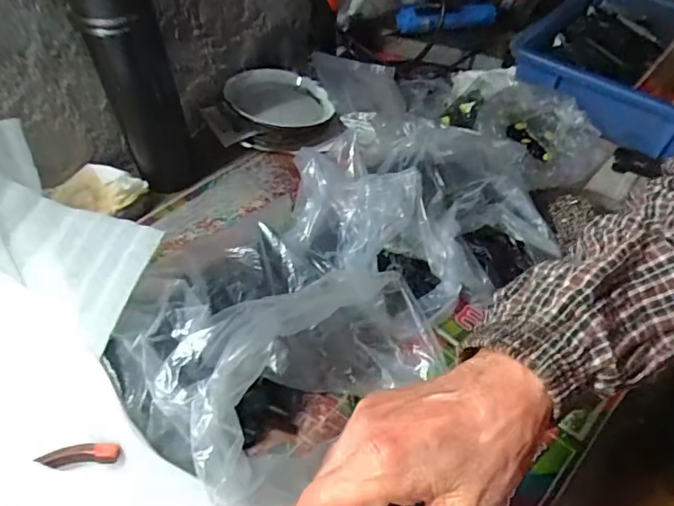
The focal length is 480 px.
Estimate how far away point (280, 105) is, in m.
0.58
